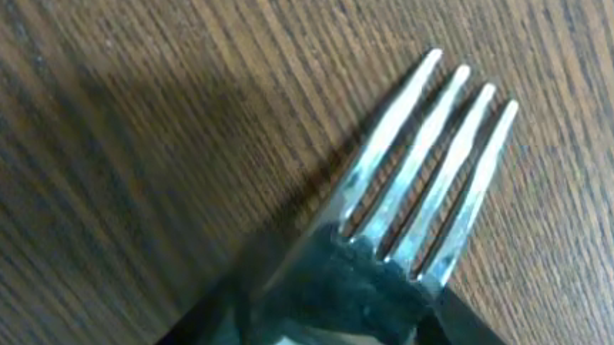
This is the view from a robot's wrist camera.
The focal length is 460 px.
Operator: How far to the side of the end effector does the metal fork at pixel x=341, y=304 lie, in cm?
Robot: Right 0.3 centimetres
